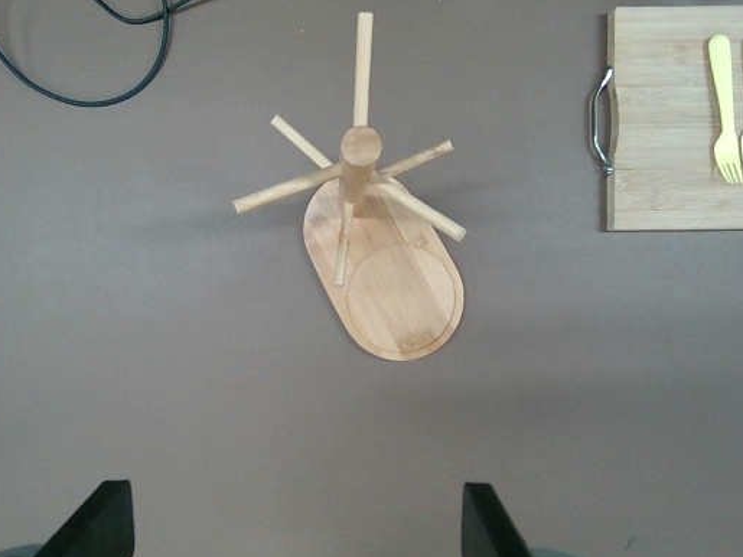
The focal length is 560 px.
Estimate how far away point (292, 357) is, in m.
0.628
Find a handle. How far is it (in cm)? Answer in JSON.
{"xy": [720, 45], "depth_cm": 59.2}
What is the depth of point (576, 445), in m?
0.635
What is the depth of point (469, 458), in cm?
63.5
